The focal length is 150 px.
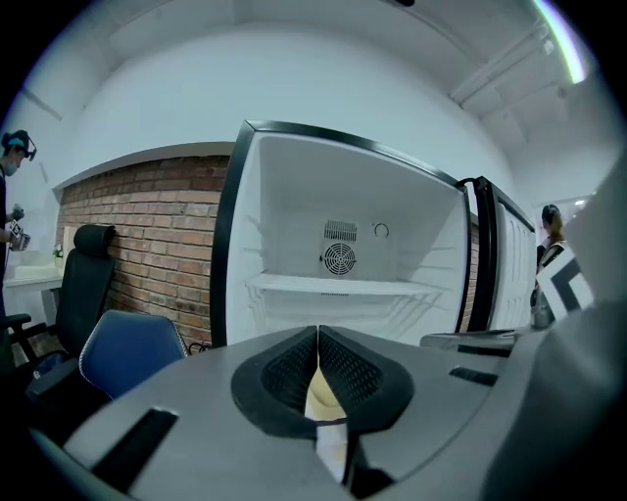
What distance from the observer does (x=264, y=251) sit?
10.94 inches

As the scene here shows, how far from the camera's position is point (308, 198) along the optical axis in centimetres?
35.1

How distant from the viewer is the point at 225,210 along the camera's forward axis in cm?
15.1

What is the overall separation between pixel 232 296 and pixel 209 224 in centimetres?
53.2

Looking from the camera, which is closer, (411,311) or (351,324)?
(411,311)

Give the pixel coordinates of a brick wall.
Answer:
(148,225)

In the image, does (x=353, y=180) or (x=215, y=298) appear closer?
(x=215, y=298)

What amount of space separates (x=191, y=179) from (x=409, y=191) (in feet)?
2.66

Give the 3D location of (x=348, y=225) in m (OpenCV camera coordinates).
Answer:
(0.089, -0.073, 0.397)

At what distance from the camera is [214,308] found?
0.482 feet

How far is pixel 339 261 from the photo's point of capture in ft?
1.26

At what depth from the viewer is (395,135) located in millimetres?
551

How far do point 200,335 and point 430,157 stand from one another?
4.707 ft

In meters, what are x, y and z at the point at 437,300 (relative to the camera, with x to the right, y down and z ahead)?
(0.259, 0.104, 0.255)

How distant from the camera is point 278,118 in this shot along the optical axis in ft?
1.48

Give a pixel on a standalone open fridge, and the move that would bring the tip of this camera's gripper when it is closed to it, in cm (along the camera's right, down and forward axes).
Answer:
[295, 225], offset (-6.0, -12.2, 26.9)

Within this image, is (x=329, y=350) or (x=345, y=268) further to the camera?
(x=345, y=268)

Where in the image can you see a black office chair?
[82,268]

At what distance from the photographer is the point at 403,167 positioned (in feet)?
0.63

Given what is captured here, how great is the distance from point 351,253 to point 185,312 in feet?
2.38

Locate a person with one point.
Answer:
(3, 196)
